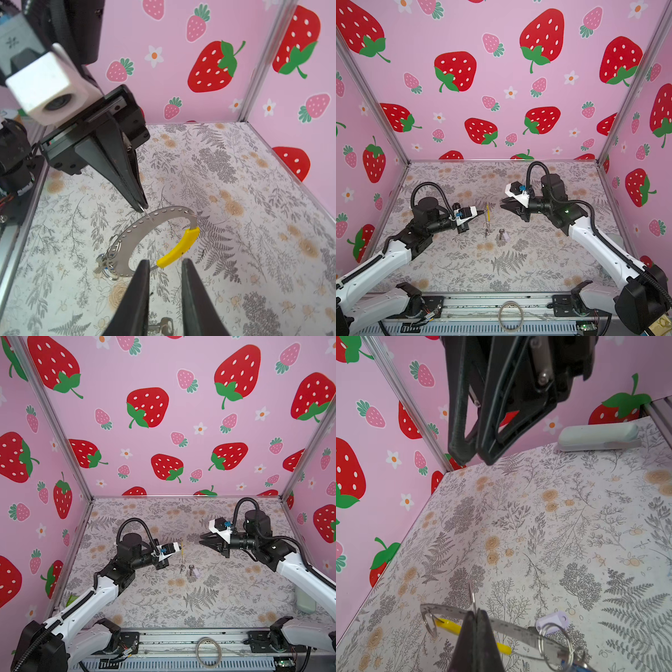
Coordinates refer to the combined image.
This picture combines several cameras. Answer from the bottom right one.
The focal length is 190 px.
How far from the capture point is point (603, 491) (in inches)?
17.43

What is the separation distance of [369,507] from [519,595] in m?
0.509

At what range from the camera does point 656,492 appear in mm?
399

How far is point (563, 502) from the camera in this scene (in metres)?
0.460

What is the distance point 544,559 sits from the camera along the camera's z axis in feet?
1.224

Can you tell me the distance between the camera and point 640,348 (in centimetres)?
54.4

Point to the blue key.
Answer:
(577, 667)

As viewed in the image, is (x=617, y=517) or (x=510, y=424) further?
(x=617, y=517)

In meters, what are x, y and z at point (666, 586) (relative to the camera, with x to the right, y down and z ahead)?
(0.220, 0.106, 0.289)

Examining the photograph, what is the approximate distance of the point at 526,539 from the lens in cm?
41.9

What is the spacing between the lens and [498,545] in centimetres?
43.6

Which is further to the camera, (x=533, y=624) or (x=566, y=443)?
(x=566, y=443)

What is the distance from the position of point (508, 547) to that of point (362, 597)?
1.476 ft

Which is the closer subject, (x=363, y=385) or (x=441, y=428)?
(x=363, y=385)

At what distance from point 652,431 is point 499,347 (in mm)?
564

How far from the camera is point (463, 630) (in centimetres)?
7.5

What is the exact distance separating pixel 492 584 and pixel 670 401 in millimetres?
643

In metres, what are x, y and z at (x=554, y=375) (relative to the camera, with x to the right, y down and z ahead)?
(0.032, -0.079, 0.135)
